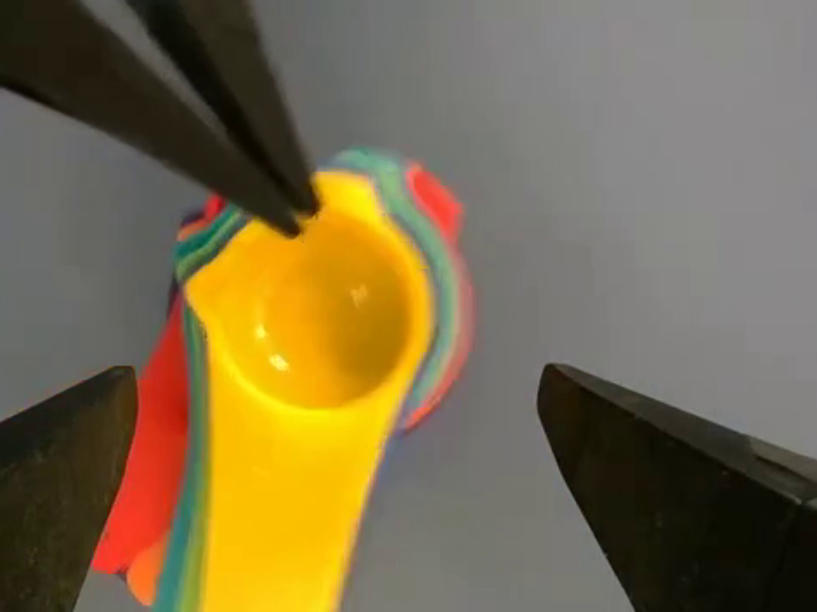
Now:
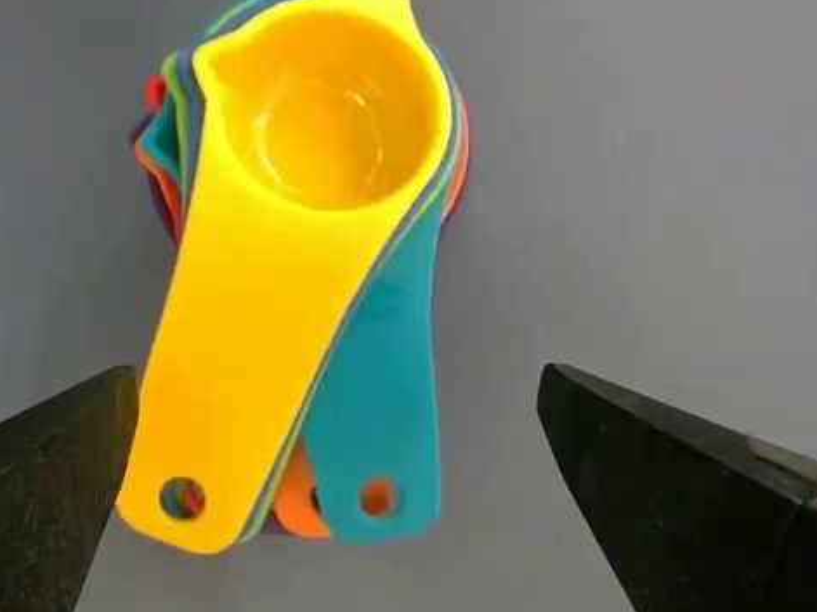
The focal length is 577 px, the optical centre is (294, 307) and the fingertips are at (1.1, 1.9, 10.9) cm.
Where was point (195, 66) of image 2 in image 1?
[190, 297]
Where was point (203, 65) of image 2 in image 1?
[197, 294]
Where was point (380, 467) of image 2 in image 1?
out of view
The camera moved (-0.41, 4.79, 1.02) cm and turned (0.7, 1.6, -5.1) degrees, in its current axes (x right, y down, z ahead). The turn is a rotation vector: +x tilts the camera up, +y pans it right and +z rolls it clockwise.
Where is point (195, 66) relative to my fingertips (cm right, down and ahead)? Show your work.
Same point in image 1: (190, 297)
Lens distortion: small
Without the rotation = (190, 297) rotated by (-0.7, -1.6, 5.1) degrees = (174, 294)
Parallax in y = 294 - 66 = 228 px
Pixels from centre = 294 - 307 = -13 px
Depth = (focal length * move down - pixels from centre * move ahead) / parallax = (577 * 4.79 - (-13) * 1.02) / 228 = (2763.83 - (-13.26)) / 228 = 2777.09 / 228 = 12.2 cm
Right of the camera = (x - centre x) * depth / focal length = (195 - 294) * 12.2 / 577 = -2.1 cm
Down from the camera = (y - centre y) * depth / focal length = (66 - 307) * 12.2 / 577 = -5.1 cm
From the fingertips = (right, down, depth) - fingertips = (-2.1, -5.1, 12.2) - (1.1, 1.9, 10.9) = (-3.2, -7.0, 1.3) cm
Would the fingertips close on that exact spot? no
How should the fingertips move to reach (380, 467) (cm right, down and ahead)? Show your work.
Same point in image 1: out of view, so can't triangulate
Depth ~ 12.5 cm
Right of the camera = (x - centre x) * depth / focal length = (380 - 294) * 12.5 / 577 = 1.9 cm
Down from the camera = (y - centre y) * depth / focal length = (467 - 307) * 12.5 / 577 = 3.5 cm
From the fingertips = (right, down, depth) - fingertips = (1.9, 3.5, 12.5) - (1.1, 1.9, 10.9) = (0.8, 1.6, 1.6) cm
Would the fingertips close on that exact spot? no
